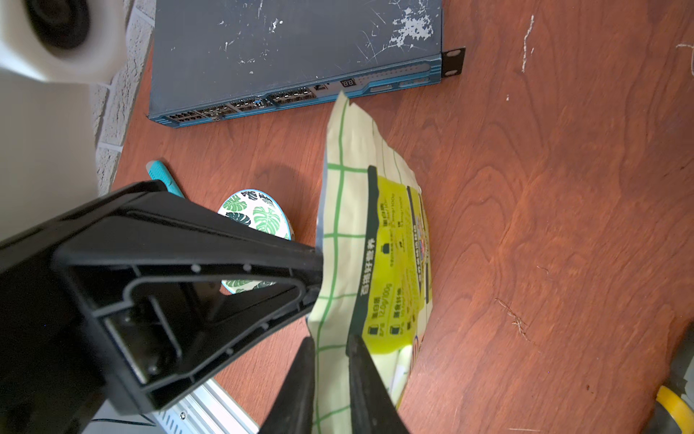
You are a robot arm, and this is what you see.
> is the small white leaf-print ceramic bowl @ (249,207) on the gripper's right side
[A] Yes
[B] No
B
> How much more must the gripper move forward for its fingers to be level with the small white leaf-print ceramic bowl?
[A] 32 cm
[B] 67 cm
[C] 23 cm
[D] 47 cm
C
